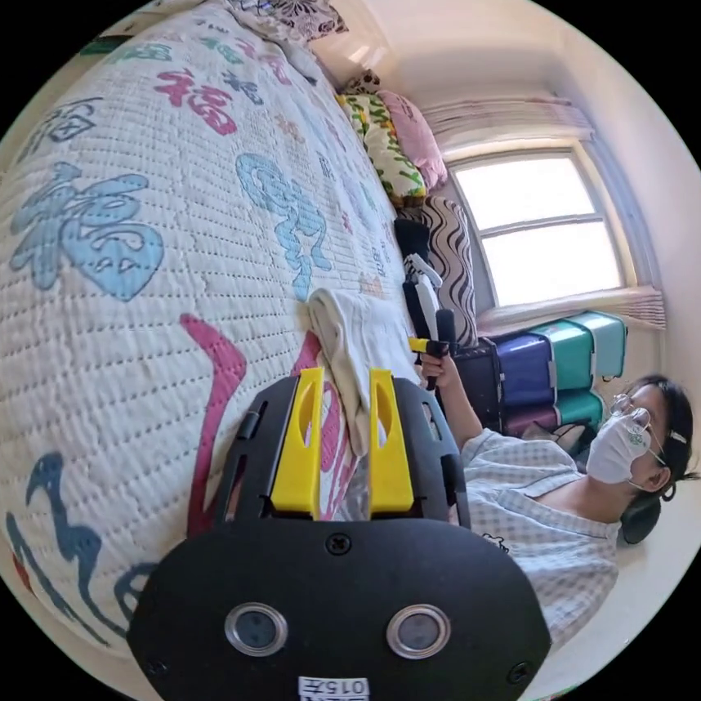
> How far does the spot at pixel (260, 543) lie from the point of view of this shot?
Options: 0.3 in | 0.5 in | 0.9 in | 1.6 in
1.6 in
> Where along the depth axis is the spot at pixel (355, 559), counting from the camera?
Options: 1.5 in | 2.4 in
1.5 in
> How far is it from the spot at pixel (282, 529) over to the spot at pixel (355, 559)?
0.8 in
